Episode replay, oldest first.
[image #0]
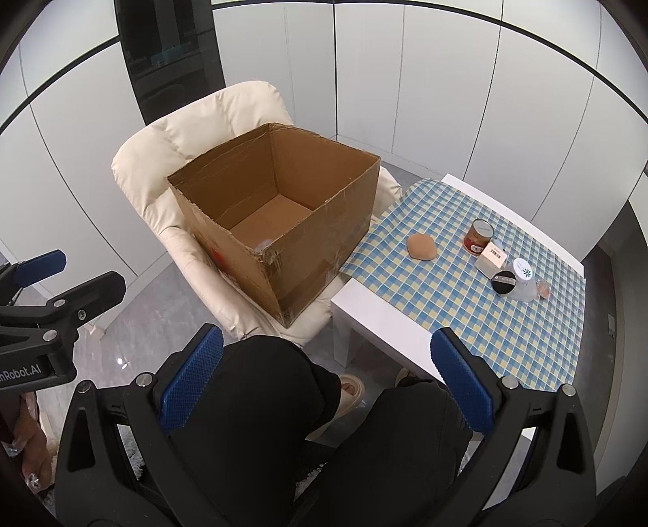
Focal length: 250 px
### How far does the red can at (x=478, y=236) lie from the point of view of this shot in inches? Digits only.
17.7

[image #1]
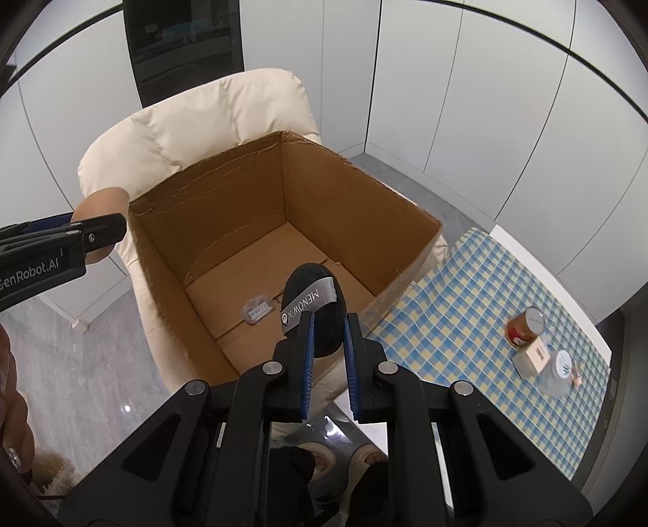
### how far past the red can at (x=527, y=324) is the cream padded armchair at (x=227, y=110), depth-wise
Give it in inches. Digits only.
4.7

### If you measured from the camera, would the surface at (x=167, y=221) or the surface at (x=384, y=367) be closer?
surface at (x=384, y=367)

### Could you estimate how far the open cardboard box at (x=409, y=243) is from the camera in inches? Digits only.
11.9

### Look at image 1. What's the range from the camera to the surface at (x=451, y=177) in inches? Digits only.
44.5

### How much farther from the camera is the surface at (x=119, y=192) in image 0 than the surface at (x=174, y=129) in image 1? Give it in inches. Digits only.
12.7

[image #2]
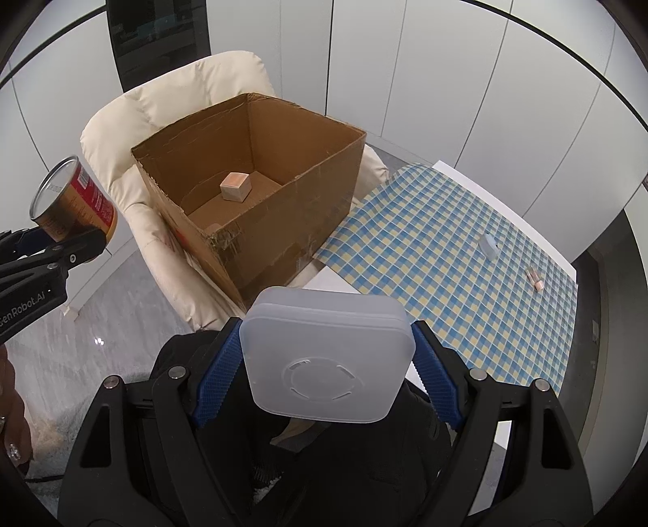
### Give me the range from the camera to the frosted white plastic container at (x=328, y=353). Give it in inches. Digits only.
4.1

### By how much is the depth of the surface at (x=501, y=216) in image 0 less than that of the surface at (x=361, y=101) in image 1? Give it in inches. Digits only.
24.0

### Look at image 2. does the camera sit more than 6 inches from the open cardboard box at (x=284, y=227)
yes

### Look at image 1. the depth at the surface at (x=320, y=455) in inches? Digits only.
21.0

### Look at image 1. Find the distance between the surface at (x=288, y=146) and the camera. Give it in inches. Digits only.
15.0

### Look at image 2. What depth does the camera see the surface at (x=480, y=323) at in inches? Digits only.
14.4

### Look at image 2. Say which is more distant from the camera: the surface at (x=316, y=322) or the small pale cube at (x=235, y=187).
small pale cube at (x=235, y=187)

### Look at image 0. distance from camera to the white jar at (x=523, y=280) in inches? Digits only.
15.3

